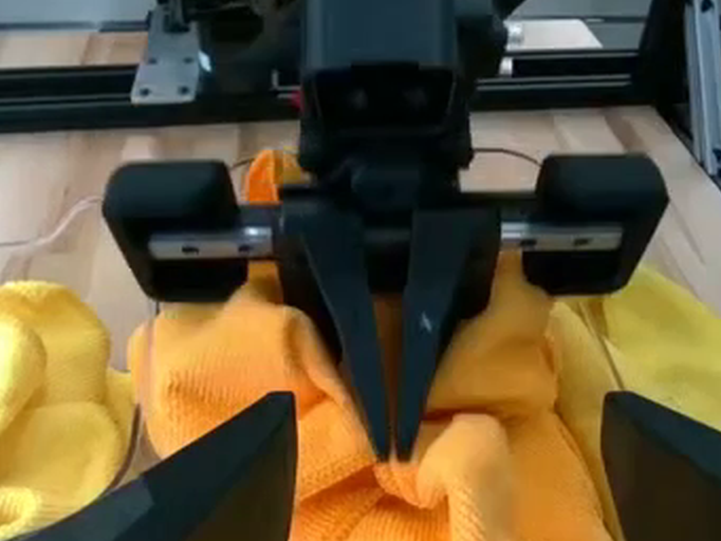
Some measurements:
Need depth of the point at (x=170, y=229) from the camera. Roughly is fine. 24 cm
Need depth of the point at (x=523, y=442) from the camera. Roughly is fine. 25 cm
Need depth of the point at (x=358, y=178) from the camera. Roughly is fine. 23 cm
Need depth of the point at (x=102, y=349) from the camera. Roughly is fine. 29 cm
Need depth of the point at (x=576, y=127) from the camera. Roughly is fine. 58 cm
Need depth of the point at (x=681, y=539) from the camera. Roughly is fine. 8 cm
